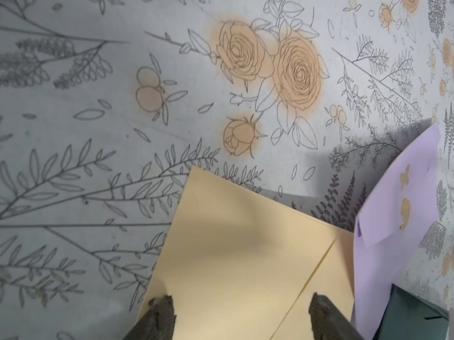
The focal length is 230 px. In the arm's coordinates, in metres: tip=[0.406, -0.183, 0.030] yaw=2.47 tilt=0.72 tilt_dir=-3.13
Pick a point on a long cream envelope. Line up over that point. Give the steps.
Long cream envelope: at (248, 257)
Where the gripper would land: (218, 288)
Error right in the picture ≈ 0.017 m
Error up in the picture ≈ 0.011 m
Picture right, in the arm's axes = (cos(yaw), sin(yaw)) = (cos(2.47), sin(2.47)) = (-0.783, 0.622)
Picture up, in the arm's axes = (-sin(yaw), cos(yaw)) = (-0.622, -0.783)
Move = error right * picture right + error up * picture up = 0.017 * (-0.783, 0.622) + 0.011 * (-0.622, -0.783) = (-0.020, 0.002) m
Goal = tip + move = (0.406, -0.183) + (-0.020, 0.002) = (0.386, -0.181) m
Length of the move = sqrt((-0.020)^2 + 0.002^2) = 0.02010 m
Lined up before the move (within 0.02 m)? 0.02010 >= 0.02, so no
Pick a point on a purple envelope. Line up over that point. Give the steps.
Purple envelope: at (397, 214)
Where the gripper would land: (218, 288)
Error right in the picture ≈ 0.171 m
Error up in the picture ≈ 0.017 m
Picture right, in the arm's axes = (cos(yaw), sin(yaw)) = (cos(2.47), sin(2.47)) = (-0.783, 0.622)
Picture up, in the arm's axes = (-sin(yaw), cos(yaw)) = (-0.622, -0.783)
Move = error right * picture right + error up * picture up = 0.171 * (-0.783, 0.622) + 0.017 * (-0.622, -0.783) = (-0.144, 0.093) m
Goal = tip + move = (0.406, -0.183) + (-0.144, 0.093) = (0.262, -0.090) m
Length of the move = sqrt((-0.144)^2 + 0.093^2) = 0.171 m
Lined up before the move (within 0.02 m)? 0.171 >= 0.02, so no
